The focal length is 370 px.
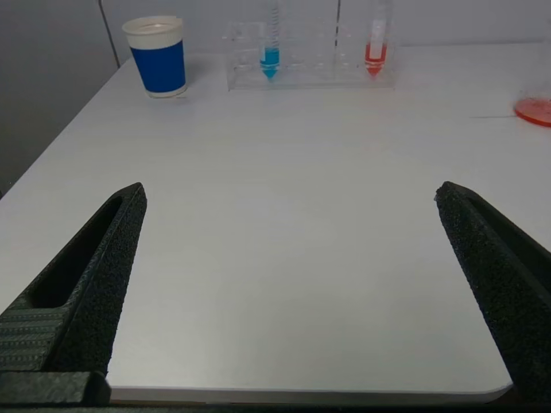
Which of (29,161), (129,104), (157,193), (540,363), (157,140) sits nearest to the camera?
(540,363)

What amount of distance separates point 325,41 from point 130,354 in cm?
51.4

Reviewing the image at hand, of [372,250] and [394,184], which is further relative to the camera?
[394,184]

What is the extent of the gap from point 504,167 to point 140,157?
37.7cm

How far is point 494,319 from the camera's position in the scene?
3.66 inches

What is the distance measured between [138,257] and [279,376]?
14.6 cm

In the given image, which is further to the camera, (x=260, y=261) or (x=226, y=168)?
(x=226, y=168)

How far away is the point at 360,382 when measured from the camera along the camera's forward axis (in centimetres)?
21.5

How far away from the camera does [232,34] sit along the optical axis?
51.8 cm

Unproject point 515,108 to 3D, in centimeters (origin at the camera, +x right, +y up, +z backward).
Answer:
(29.2, 11.9, -45.4)

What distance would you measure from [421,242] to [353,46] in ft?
1.199

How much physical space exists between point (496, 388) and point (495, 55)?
0.583 m

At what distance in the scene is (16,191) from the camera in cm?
36.3

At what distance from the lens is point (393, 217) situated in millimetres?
319

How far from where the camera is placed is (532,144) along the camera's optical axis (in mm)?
402

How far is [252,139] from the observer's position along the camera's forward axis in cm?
42.5

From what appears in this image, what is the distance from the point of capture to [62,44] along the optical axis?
0.678 meters

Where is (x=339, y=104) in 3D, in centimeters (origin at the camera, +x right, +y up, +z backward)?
(8.3, 13.4, -48.5)

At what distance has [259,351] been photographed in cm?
23.0

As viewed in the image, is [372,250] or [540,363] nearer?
[540,363]

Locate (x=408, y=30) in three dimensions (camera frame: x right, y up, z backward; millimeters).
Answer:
(228, 304, -638)

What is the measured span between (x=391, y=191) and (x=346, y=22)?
1.361 feet

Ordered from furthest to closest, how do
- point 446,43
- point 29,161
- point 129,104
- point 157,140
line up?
point 29,161 > point 446,43 > point 129,104 > point 157,140
